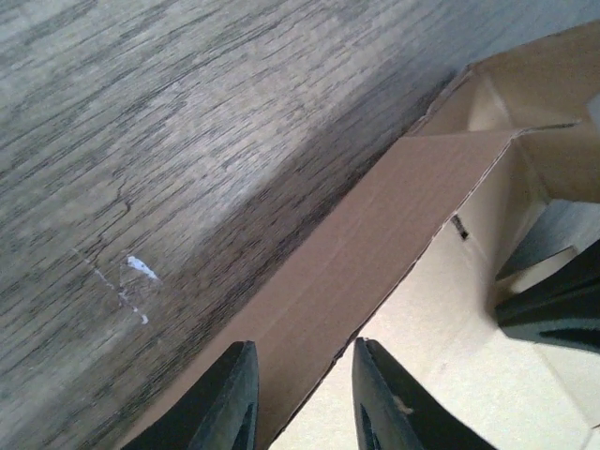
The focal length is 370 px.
claw tip to the box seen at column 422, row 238 distance: 2.0 in
